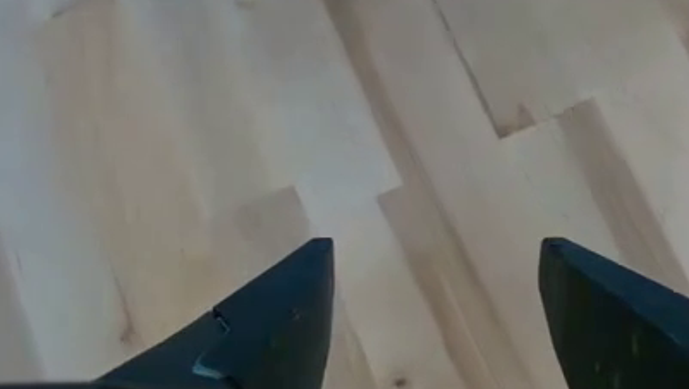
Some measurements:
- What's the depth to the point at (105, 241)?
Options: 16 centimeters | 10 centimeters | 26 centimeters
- 26 centimeters
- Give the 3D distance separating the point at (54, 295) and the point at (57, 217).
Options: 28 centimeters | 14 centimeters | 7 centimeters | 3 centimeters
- 3 centimeters
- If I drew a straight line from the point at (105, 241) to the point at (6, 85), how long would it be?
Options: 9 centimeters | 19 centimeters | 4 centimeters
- 9 centimeters
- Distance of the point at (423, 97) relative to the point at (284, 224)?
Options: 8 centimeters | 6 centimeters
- 8 centimeters
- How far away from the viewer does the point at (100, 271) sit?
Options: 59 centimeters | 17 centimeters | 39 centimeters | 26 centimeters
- 26 centimeters
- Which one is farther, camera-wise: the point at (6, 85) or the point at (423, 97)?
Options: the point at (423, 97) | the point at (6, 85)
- the point at (6, 85)
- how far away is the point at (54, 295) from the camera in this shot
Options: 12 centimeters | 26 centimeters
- 26 centimeters
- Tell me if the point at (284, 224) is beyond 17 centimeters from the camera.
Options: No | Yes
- Yes
